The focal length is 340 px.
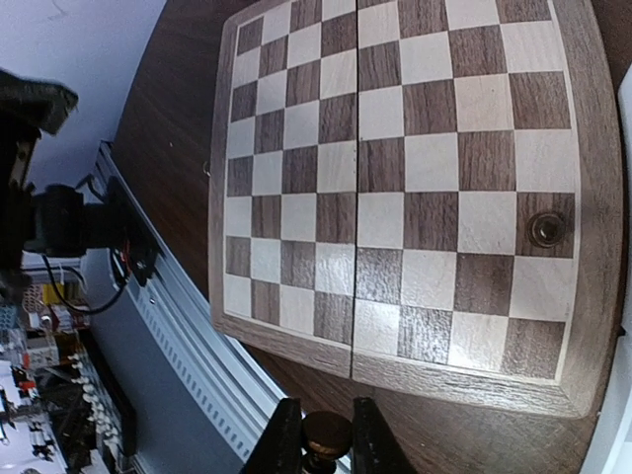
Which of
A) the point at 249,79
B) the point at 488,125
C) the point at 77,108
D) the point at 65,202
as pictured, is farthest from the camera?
the point at 77,108

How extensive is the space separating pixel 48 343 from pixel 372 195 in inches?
32.02

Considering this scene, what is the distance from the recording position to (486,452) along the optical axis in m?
0.167

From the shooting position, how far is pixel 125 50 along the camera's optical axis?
0.440 meters

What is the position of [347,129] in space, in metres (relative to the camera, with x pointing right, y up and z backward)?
(0.016, 0.062, -0.194)

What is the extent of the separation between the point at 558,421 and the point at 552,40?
0.211 meters

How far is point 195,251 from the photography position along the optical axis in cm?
32.8

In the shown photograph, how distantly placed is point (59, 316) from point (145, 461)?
32.8cm

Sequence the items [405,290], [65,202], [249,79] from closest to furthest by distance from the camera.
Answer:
1. [405,290]
2. [249,79]
3. [65,202]

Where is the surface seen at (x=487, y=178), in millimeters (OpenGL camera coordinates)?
(81, 27, -149)

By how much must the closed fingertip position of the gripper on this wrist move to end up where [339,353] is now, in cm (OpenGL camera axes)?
(1.0, -1.9, -10.8)

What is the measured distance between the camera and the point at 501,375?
145mm

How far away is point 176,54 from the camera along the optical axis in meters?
0.359

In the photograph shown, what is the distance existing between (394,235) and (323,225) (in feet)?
0.154

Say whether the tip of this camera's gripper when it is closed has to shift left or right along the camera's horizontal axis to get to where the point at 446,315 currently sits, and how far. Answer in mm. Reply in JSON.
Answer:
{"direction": "right", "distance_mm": 63}

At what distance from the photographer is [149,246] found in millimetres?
370

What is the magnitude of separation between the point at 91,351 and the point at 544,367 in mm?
714

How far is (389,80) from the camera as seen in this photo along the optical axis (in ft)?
0.578

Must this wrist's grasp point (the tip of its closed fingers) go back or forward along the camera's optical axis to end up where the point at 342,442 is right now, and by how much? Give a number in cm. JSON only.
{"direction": "back", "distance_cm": 1.7}

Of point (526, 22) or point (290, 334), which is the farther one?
point (290, 334)

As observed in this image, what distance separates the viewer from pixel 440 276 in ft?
0.539

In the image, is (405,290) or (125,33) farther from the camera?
(125,33)

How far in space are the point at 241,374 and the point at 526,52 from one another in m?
0.331

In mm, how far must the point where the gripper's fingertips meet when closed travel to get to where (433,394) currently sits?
101

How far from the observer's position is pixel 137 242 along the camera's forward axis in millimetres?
389

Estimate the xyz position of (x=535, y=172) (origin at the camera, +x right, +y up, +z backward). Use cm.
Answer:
(10.2, 2.9, -13.5)
